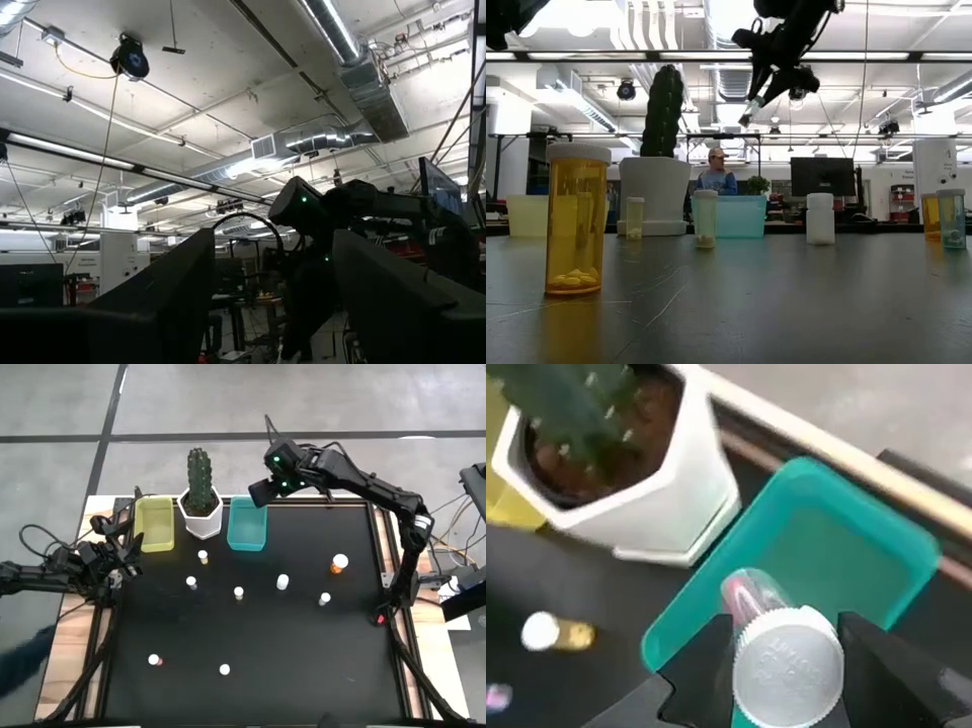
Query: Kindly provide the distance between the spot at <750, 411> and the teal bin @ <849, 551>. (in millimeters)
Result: 146
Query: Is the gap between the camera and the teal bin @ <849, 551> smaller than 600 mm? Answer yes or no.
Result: yes
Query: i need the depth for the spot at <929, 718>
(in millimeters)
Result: 60
